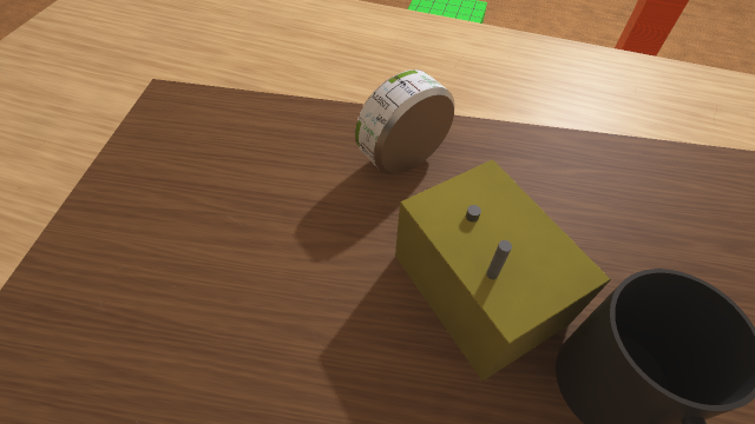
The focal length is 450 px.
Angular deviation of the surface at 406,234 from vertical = 0 deg
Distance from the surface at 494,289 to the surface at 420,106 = 15.5 cm
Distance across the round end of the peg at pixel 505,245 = 0.7 cm
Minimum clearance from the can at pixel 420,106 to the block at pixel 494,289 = 6.3 cm
